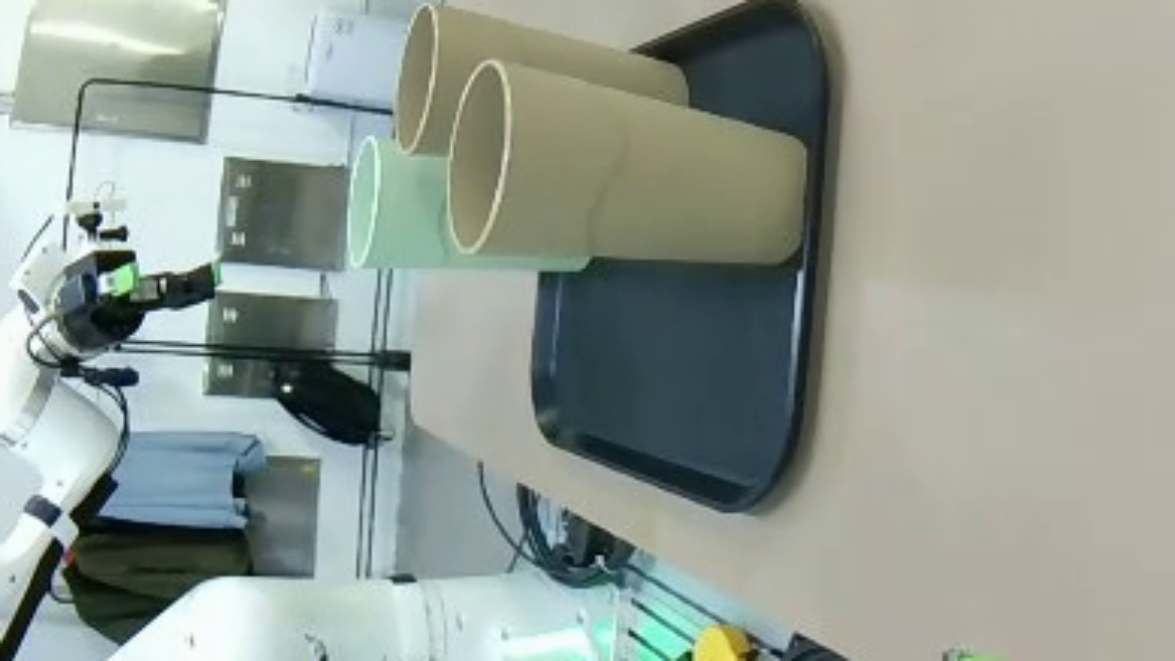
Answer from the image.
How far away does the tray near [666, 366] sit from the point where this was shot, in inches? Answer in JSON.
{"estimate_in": 25.2}

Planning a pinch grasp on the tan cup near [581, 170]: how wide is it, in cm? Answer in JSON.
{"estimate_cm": 7.2}

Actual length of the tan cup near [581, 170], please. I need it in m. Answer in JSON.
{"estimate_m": 0.167}

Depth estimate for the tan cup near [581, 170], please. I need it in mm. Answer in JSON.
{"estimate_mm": 448}

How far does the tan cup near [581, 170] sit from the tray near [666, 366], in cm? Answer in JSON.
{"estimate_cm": 21.2}

